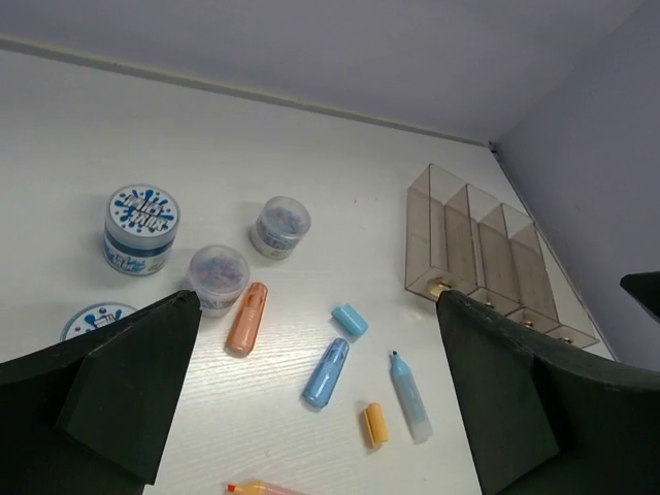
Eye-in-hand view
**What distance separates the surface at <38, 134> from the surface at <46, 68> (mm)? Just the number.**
114

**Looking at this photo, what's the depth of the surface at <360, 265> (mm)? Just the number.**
562

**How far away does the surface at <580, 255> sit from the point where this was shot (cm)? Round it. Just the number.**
84

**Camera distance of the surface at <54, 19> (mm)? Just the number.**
513

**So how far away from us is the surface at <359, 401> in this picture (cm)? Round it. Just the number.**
45

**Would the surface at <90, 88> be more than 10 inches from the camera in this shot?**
yes

